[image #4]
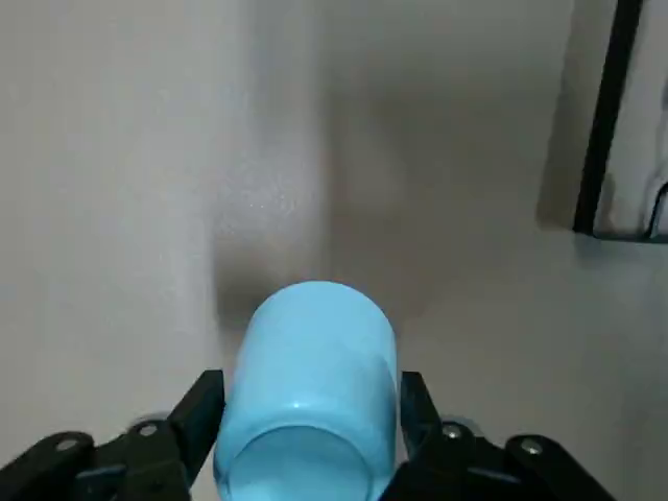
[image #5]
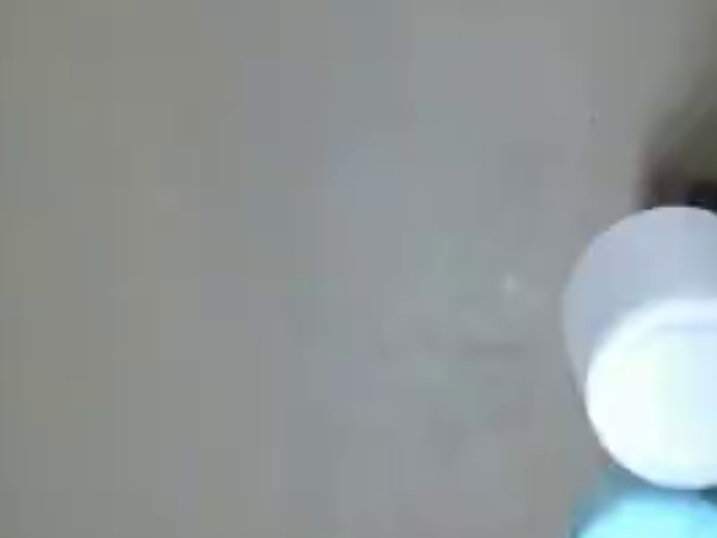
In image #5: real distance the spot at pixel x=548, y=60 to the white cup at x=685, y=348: 187mm
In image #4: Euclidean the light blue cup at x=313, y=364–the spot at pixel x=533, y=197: 123mm
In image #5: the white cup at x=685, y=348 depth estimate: 265mm
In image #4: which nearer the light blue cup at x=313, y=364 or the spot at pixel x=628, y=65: the light blue cup at x=313, y=364
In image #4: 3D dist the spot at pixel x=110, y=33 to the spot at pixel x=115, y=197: 68mm
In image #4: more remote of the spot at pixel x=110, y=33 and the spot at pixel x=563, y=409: the spot at pixel x=563, y=409
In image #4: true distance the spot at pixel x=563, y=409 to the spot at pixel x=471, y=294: 79mm
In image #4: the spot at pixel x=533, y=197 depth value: 178mm
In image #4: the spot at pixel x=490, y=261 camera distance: 185mm
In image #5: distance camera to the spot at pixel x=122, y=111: 478mm
